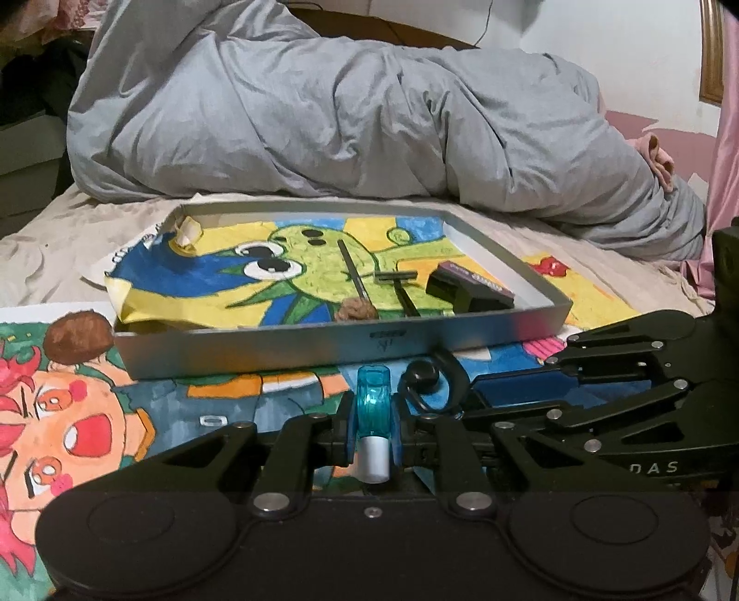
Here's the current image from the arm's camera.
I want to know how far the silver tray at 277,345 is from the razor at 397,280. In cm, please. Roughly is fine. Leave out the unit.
15

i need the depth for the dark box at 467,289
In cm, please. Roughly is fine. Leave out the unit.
27

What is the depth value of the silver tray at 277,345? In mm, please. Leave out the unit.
193

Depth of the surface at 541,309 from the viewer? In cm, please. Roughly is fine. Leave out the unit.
26

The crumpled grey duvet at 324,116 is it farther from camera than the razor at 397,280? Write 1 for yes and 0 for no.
1

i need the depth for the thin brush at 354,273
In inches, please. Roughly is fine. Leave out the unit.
13

